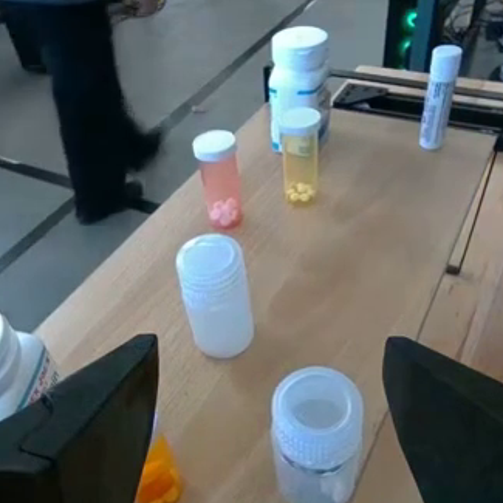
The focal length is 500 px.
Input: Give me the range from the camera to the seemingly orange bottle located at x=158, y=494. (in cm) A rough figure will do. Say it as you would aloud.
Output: Twenty-one centimetres
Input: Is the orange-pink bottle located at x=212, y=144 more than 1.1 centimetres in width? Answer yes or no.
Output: Yes
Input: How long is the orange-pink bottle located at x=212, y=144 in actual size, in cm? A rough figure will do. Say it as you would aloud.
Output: Seven centimetres
